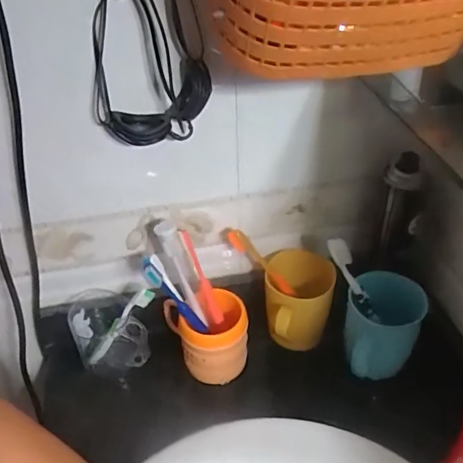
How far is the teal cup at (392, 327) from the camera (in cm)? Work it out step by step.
Edge pixels: (381, 270), (381, 379)
Real span ≈ 12.4 cm
Span in pixels = 379 − 270 = 109 px
Focal length ≈ 510 px
Distance from the camera = focal length × real span / span in pixels = 510 × 12.4 / 109 = 58.0 cm
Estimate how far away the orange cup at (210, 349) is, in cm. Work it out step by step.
Edge pixels: (213, 288), (213, 384)
Real span ≈ 11.4 cm
Span in pixels = 384 − 288 = 96 px
Distance from the camera = focal length × real span / span in pixels = 510 × 11.4 / 96 = 60.6 cm
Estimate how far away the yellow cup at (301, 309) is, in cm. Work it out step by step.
Edge pixels: (300, 248), (300, 351)
Real span ≈ 12.5 cm
Span in pixels = 351 − 248 = 103 px
Distance from the camera = focal length × real span / span in pixels = 510 × 12.5 / 103 = 61.9 cm
